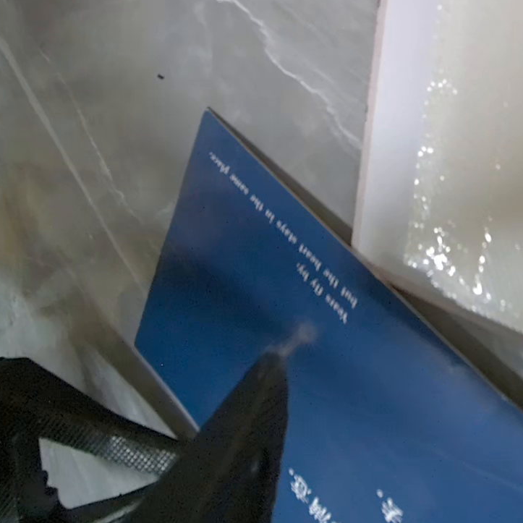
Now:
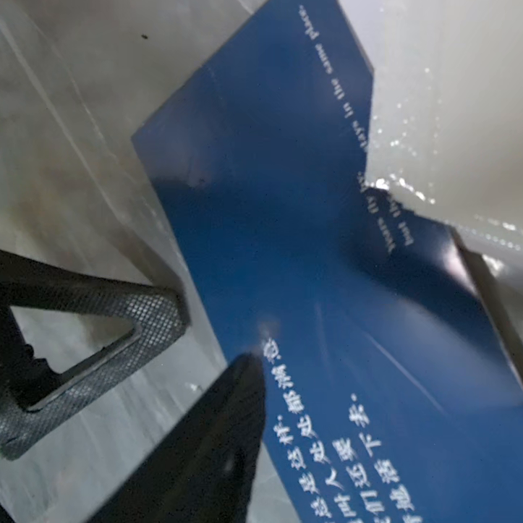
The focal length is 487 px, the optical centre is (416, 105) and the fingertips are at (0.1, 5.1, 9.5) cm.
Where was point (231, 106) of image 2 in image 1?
[253, 160]
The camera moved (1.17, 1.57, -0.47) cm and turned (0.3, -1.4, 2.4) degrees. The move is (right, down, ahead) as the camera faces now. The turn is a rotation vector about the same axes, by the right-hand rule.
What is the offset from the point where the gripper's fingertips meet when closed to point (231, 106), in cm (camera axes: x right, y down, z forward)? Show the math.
Same point in image 1: (253, 160)
Lens distortion: small
With the camera's turn undone = (253, 160) rotated by (-0.3, 1.4, -2.4) degrees = (268, 169)
Parallax in y = 169 − 106 = 63 px
Pixels from centre = 169 − 105 = 64 px
Depth = (focal length × move down − pixels from centre × move ahead) / parallax = (487 × 1.57 − 64 × (-0.47)) / 63 = (764.59 − (-30.08)) / 63 = 794.67 / 63 = 12.6 cm
Right of the camera = (x − centre x) × depth / focal length = (231 − 416) × 12.6 / 487 = -4.8 cm
Down from the camera = (y − centre y) × depth / focal length = (106 − 105) × 12.6 / 487 = 0.0 cm
Offset = (right, down, depth) − fingertips = (-4.8, 0.0, 12.6) − (0.1, 5.1, 9.5) = (-4.9, -5.1, 3.1) cm
Would the fingertips close on that exact spot? no
